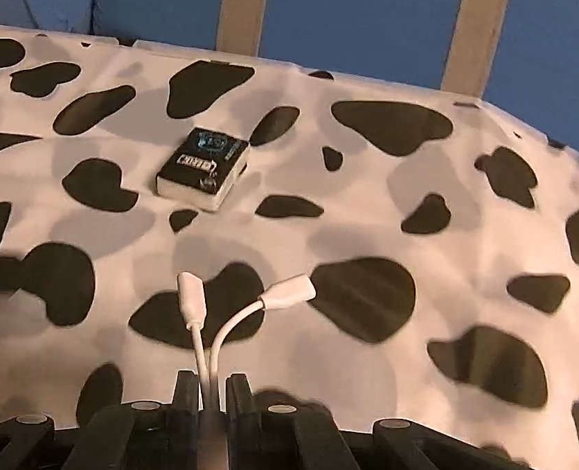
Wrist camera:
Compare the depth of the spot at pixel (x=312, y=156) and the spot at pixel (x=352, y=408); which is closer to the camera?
the spot at pixel (x=352, y=408)

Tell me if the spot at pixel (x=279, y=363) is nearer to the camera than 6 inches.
no

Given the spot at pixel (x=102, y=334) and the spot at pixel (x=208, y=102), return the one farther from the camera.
the spot at pixel (x=208, y=102)

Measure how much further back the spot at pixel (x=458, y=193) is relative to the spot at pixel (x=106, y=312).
3.4 inches

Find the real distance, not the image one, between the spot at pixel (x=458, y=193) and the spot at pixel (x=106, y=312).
10.6 inches

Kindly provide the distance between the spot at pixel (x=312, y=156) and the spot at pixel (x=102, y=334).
8.9 inches

